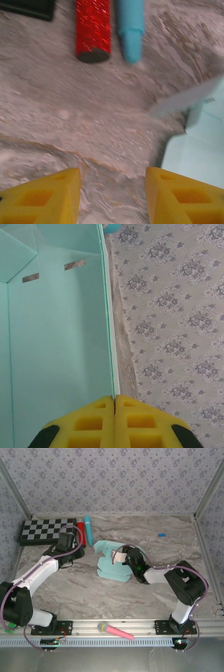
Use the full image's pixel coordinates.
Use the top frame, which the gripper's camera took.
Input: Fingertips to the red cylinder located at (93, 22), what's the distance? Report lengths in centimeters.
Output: 17
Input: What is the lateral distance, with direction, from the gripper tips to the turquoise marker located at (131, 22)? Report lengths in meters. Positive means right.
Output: 0.02
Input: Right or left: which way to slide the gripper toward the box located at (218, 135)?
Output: right
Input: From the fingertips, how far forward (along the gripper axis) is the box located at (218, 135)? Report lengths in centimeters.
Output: 16
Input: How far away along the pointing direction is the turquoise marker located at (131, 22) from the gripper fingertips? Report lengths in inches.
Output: 7
